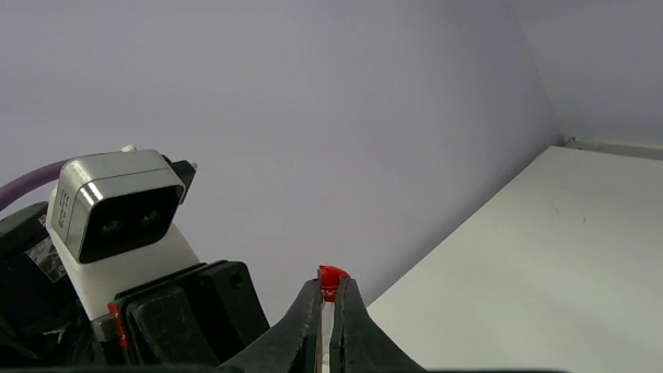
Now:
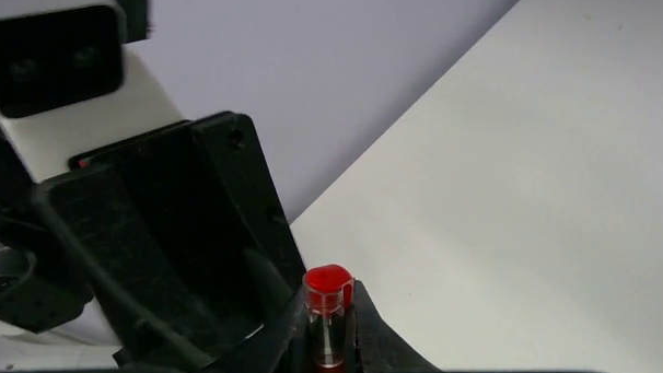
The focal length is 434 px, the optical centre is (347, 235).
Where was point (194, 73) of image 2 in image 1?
[208, 233]
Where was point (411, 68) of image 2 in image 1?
[405, 240]
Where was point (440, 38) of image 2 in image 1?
[431, 217]
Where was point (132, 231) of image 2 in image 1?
moved
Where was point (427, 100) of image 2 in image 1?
[418, 269]
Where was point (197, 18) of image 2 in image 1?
[219, 188]
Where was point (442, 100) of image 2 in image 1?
[432, 270]
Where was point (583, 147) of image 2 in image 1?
[561, 323]
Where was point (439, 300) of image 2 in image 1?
out of view
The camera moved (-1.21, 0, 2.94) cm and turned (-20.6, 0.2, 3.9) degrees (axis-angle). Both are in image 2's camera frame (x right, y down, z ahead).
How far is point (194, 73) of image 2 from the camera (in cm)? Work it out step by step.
Same point in image 1: (208, 233)
Lens distortion: small
With the camera's turn undone = (208, 233) rotated by (20.6, -0.2, -3.9) degrees = (192, 80)
Disparity in y = 80 - 73 = 7 px, too small to triangulate
Estimated depth ≈ 55.2 cm
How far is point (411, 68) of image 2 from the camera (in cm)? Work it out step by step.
Same point in image 1: (405, 240)
Lens distortion: small
With the camera's turn undone = (405, 240) rotated by (20.6, -0.2, -3.9) degrees = (402, 73)
Disparity in x = 402 - 411 = -9 px, too small to triangulate
Estimated depth ≈ 66.8 cm
